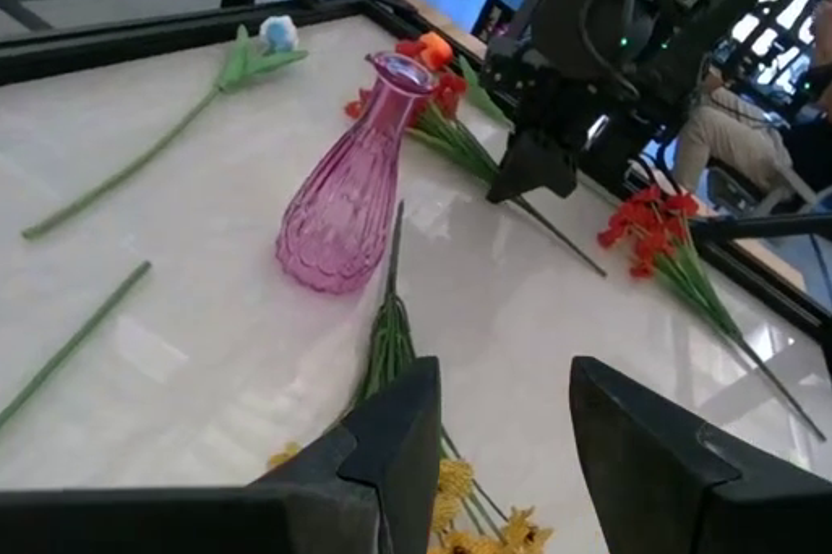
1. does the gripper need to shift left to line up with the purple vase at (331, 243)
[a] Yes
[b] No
a
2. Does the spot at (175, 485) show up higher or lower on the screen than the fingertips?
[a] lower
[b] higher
a
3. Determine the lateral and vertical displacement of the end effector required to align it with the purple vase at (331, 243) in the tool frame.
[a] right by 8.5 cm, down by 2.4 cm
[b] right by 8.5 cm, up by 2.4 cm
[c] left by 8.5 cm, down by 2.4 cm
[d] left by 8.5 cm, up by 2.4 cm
c
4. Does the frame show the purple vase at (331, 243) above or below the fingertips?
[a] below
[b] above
b
